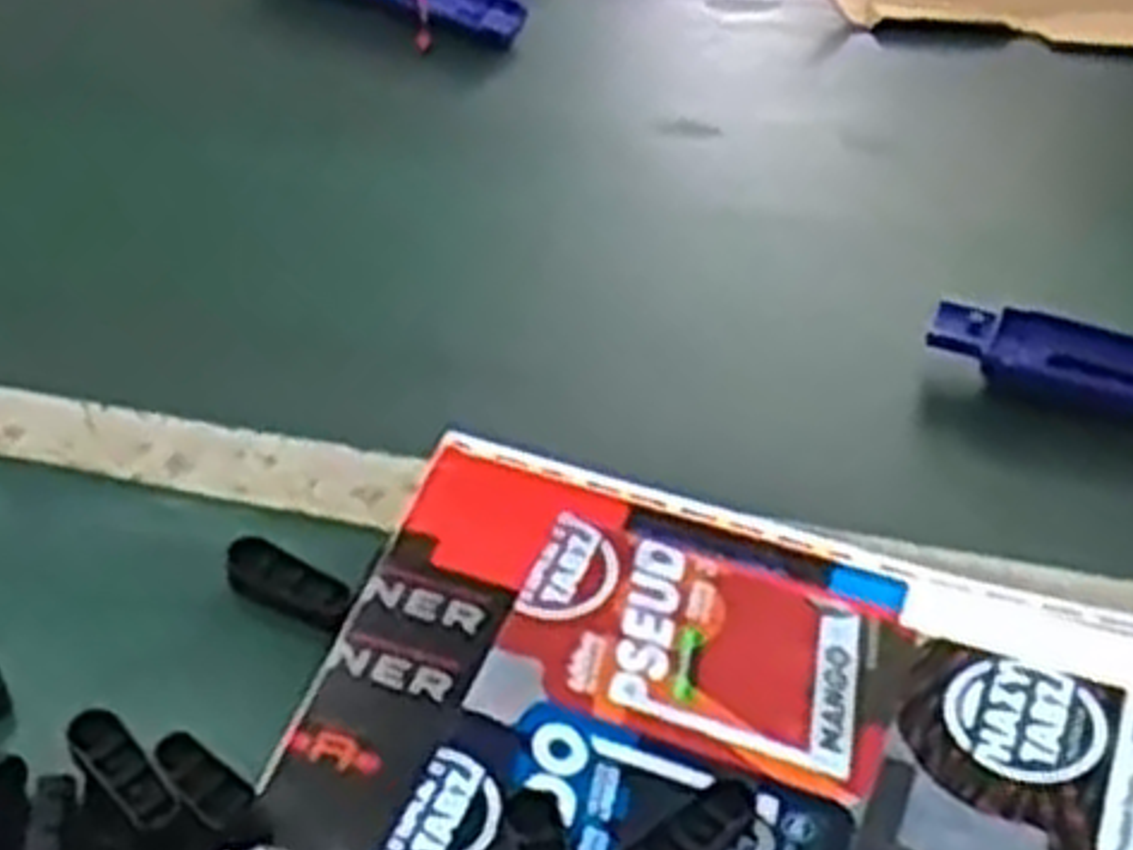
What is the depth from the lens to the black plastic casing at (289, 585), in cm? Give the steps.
Edges: (226, 555), (347, 615)
Physical size parallel to the image plane ≈ 4.5 cm
Size in the image = sqrt((347 - 226)^2 + (615 - 555)^2) = 135 px
Focal length ≈ 1680 px
Distance = focal length * physical size / size in the image = 1680 * 4.5 / 135 = 56.0 cm
